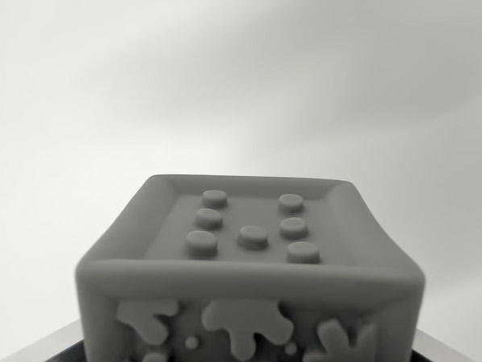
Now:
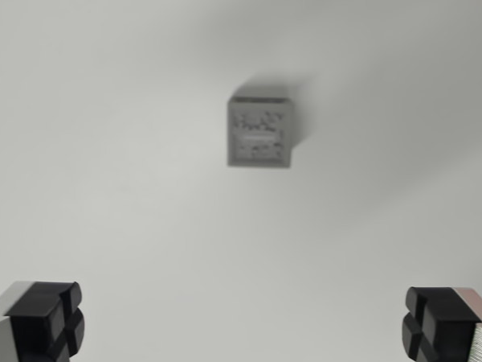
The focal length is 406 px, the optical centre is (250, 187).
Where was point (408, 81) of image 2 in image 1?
[394, 176]
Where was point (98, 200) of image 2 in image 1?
out of view
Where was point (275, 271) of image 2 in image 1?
out of view
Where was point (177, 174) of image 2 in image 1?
[41, 258]
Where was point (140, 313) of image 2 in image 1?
out of view
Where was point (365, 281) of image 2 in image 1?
out of view
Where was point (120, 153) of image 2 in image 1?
out of view
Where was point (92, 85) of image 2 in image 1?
out of view
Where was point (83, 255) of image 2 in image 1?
out of view
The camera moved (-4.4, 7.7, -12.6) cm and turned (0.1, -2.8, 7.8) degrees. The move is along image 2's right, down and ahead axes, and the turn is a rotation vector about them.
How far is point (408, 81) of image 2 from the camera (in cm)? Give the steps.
In image 1: (394, 176)
Lens distortion: small
With the camera's turn undone = (394, 176) rotated by (-0.1, 2.8, -7.8) degrees = (414, 155)
Shift in y = 155 - 81 = 74 px
Pixels from centre = 155 - 187 = -32 px
Depth = (focal length * move down - pixels from centre * move ahead) / shift = (406 * 7.7 - (-32) * (-12.6)) / 74 = (3126.2 - 403.2) / 74 = 2723 / 74 = 36.8 cm
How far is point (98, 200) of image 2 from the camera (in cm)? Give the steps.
In image 1: out of view, so can't triangulate
Estimated depth ≈ 41.3 cm
